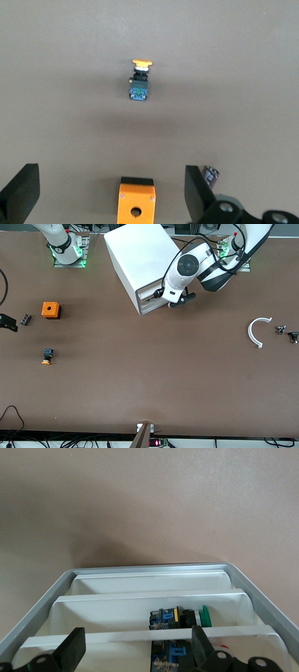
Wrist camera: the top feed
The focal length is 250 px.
**How far do I shift left or right to line up with the orange cube located at column 136, row 203, in mm?**
right: 25

**How far in front of the tool tip does the orange cube located at column 136, row 203 sit along the gripper's axis, ignoring sideways offset, in mm? Leave out the unit.**
296

